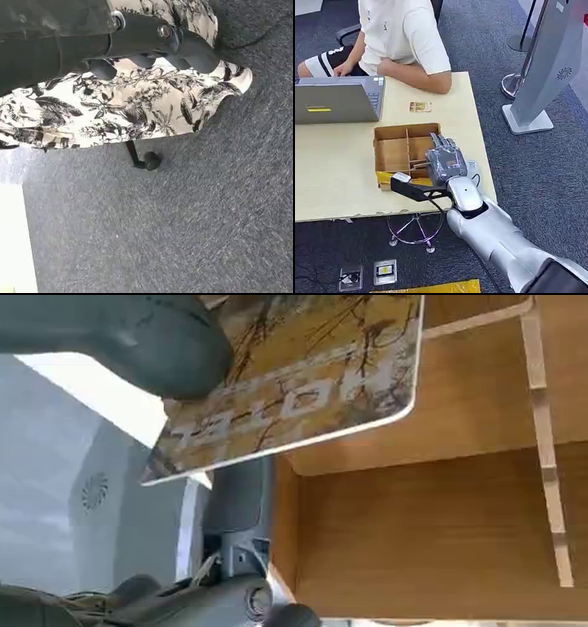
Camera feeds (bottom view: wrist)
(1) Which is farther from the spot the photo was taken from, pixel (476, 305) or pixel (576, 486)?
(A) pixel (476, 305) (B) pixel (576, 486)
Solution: B
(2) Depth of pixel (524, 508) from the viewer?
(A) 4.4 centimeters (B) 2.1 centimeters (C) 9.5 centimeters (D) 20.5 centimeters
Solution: D
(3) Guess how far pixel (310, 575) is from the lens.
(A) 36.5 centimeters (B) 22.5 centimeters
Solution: B
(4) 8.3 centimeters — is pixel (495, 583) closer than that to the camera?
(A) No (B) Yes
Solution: A
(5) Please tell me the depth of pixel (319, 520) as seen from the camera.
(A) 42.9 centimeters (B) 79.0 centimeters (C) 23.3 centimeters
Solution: C
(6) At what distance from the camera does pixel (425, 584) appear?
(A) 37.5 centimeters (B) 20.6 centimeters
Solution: B
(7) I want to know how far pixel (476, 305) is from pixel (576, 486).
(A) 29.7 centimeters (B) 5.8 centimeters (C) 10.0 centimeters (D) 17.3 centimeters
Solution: C
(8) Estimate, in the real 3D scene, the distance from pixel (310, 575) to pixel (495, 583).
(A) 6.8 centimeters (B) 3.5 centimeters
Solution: A
